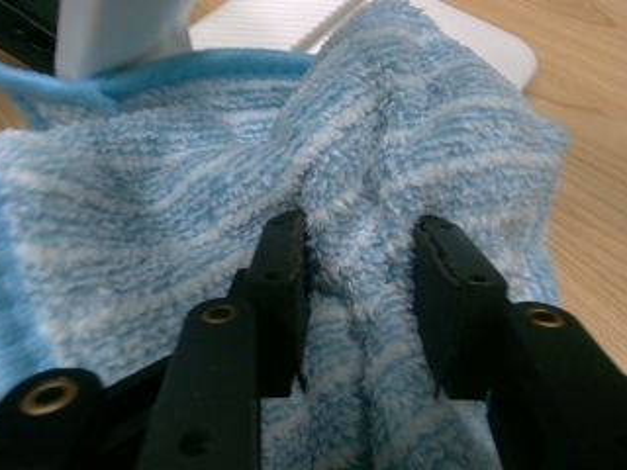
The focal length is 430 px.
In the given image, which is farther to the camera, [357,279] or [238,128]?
[238,128]

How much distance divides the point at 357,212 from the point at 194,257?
0.143 feet

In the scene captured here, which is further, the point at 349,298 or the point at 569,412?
the point at 349,298

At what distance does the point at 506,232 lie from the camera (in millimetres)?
109

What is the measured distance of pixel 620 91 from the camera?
178 millimetres

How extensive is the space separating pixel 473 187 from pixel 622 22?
173mm

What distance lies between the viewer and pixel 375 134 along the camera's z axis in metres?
0.111

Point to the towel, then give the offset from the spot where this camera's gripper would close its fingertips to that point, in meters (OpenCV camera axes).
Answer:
(202, 196), offset (-0.042, -0.017, 0.009)

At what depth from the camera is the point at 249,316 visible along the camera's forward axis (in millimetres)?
69

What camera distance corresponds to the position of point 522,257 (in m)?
0.114

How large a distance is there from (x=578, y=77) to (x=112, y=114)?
0.187 metres

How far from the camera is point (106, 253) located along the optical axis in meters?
0.106

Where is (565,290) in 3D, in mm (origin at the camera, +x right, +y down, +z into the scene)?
(79, 18, 132)

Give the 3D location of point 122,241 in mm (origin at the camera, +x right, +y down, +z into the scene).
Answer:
(-49, 2, 111)

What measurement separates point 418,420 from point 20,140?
0.112 metres

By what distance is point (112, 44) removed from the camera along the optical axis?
0.128 meters

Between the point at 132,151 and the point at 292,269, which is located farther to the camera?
the point at 132,151

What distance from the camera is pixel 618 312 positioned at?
0.129 m
